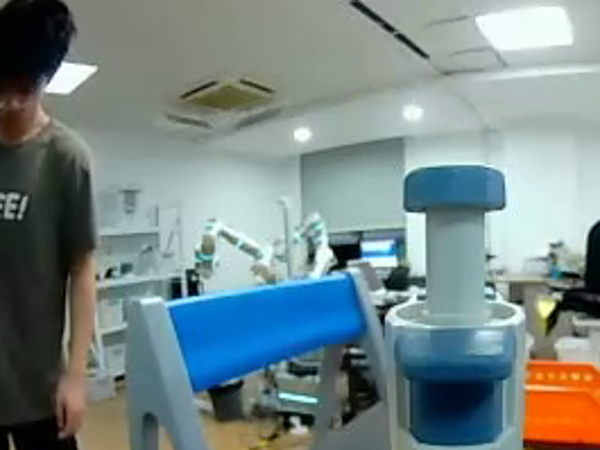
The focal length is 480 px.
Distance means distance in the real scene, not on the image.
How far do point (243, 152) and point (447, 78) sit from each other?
301.5 cm

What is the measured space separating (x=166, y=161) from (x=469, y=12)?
3.602 metres

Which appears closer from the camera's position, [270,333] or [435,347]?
[435,347]

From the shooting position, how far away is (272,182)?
6.689m

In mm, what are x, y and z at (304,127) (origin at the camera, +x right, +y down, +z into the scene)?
(9, -1135, 5596)

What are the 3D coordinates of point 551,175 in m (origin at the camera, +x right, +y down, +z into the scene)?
(2.744, -0.652, 4.869)

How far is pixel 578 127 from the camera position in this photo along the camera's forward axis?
4.729m

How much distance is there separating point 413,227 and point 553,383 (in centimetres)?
530.4

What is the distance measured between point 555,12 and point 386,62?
1522 mm

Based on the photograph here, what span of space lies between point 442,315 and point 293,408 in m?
3.007

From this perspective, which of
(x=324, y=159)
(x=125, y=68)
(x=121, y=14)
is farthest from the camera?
(x=324, y=159)

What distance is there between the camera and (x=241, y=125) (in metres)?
5.170

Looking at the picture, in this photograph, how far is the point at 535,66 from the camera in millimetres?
3594

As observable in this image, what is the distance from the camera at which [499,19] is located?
2839 mm

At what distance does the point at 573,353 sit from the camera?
3.122 meters

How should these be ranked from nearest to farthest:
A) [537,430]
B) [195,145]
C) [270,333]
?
[270,333]
[537,430]
[195,145]

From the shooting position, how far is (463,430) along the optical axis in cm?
7.3

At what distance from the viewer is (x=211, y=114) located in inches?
193.61

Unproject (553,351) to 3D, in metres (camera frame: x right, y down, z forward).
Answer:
(2.048, 1.008, 3.421)

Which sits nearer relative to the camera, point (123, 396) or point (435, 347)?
point (435, 347)

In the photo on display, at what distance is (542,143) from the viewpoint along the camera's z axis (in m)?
4.947

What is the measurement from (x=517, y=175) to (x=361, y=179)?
2.088 m

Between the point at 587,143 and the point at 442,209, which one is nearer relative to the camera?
the point at 442,209
